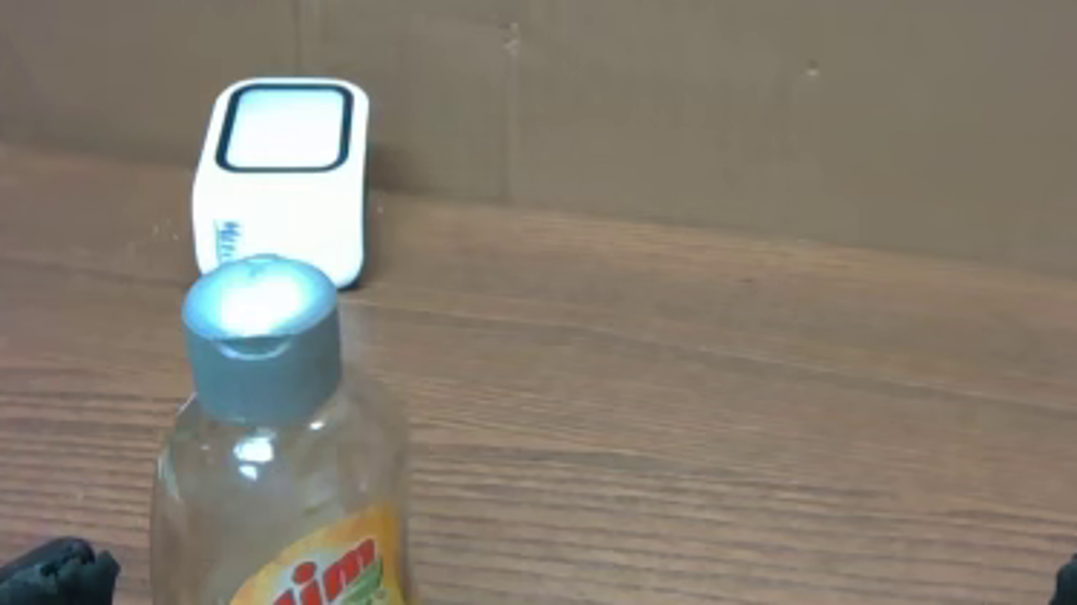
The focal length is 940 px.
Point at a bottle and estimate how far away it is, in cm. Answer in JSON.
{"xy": [283, 594], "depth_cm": 20.5}
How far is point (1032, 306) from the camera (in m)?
0.56
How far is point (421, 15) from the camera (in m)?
0.61
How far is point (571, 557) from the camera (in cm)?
35.2
